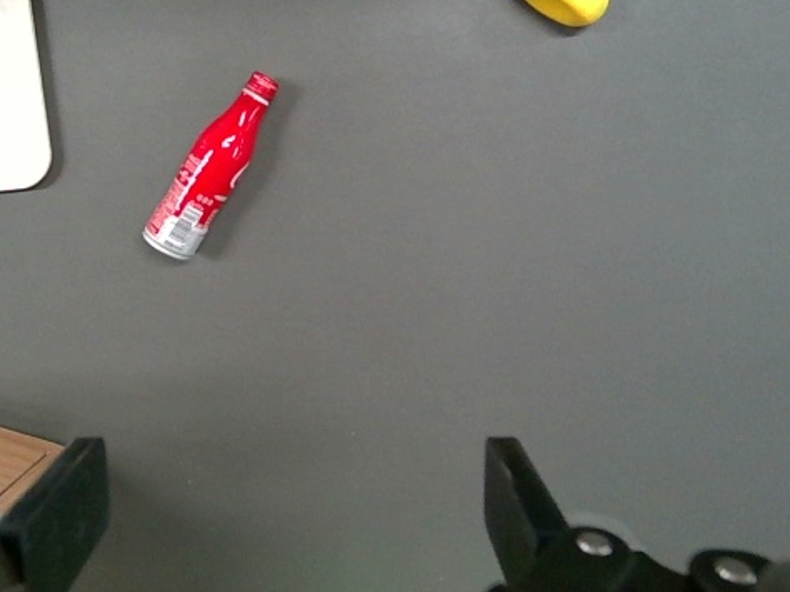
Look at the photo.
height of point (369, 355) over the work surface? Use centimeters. 0.0cm
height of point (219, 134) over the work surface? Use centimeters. 4.5cm
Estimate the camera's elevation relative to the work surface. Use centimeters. 62.6cm
